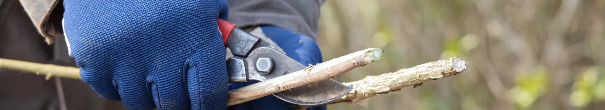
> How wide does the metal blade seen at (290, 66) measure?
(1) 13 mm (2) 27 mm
2
